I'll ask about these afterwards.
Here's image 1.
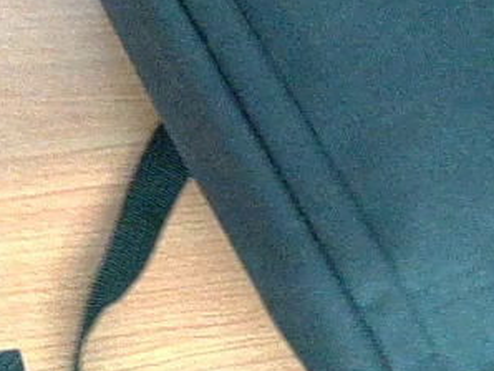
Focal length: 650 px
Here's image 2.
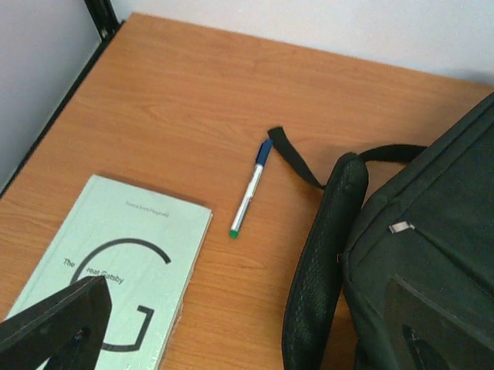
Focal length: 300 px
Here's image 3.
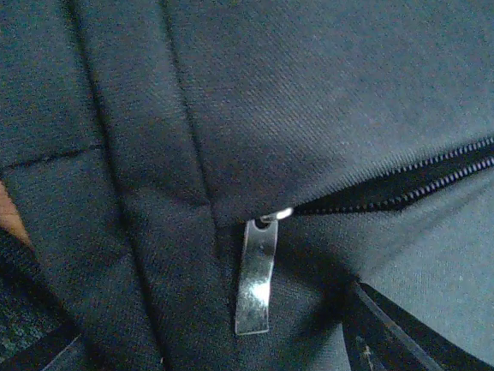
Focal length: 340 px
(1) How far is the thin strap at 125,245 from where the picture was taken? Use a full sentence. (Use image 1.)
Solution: The thin strap at 125,245 has a depth from the camera of 11.3 in.
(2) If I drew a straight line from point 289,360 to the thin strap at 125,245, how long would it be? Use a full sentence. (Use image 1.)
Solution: Between point 289,360 and the thin strap at 125,245, the distance is 3.5 in.
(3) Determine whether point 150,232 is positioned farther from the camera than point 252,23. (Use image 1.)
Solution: Yes
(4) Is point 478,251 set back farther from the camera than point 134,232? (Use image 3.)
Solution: Yes
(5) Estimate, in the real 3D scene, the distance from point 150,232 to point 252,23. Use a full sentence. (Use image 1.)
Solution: The 3D distance between point 150,232 and point 252,23 comes to 4.5 in.
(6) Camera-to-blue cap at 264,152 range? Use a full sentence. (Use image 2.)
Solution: Along the camera's viewing axis, the blue cap at 264,152 is 15.3 in out.
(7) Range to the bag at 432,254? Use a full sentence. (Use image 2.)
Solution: In camera coordinates, the bag at 432,254 has a depth of 11.5 in.
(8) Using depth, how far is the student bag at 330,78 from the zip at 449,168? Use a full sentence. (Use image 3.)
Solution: The segment joining the student bag at 330,78 and the zip at 449,168 has a length of 1.8 in.
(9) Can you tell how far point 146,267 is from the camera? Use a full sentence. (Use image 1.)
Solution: From where the picture was taken, point 146,267 is about 11.4 in away.
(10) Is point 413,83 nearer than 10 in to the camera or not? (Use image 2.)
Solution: No
